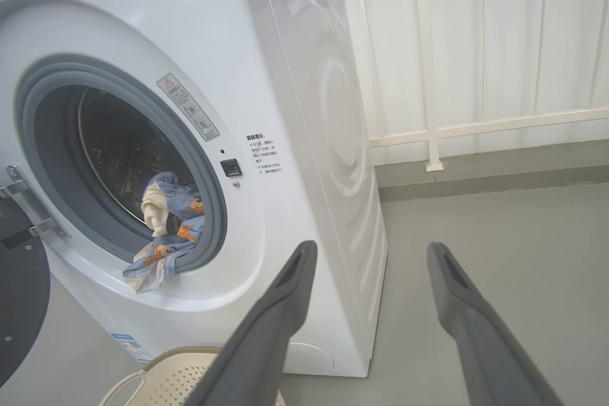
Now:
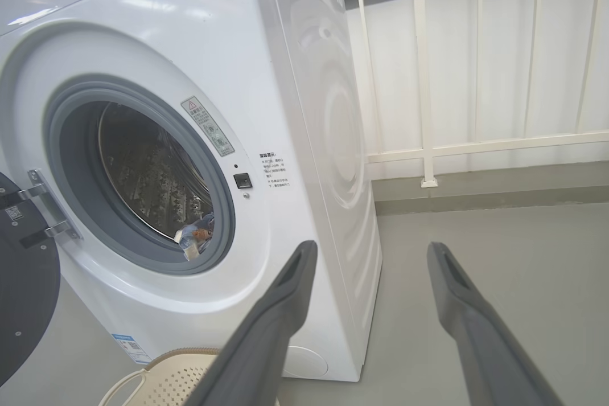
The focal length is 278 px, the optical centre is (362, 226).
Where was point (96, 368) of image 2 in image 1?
[99, 367]
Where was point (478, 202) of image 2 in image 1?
[486, 185]
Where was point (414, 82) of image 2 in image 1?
[416, 59]
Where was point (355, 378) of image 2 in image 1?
[363, 374]
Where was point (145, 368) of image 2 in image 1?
[145, 369]
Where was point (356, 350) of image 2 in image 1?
[362, 345]
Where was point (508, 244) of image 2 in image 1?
[519, 228]
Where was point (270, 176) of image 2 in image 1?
[259, 161]
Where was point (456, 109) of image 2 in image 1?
[462, 87]
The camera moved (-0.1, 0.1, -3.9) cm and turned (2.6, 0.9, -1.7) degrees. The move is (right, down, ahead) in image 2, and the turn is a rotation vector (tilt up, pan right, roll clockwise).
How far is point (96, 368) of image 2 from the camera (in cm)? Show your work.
Match in image 1: (99, 367)
Lens distortion: too large to triangulate
Estimated depth ≈ 73.8 cm
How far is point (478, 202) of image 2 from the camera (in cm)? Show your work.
Match in image 1: (486, 185)
Lens distortion: small
With the camera's turn undone = (486, 185) rotated by (-2.6, -0.9, 1.7) degrees = (481, 202)
Disparity in x = 481 - 478 = 3 px, too small to triangulate
Estimated depth ≈ 116.7 cm
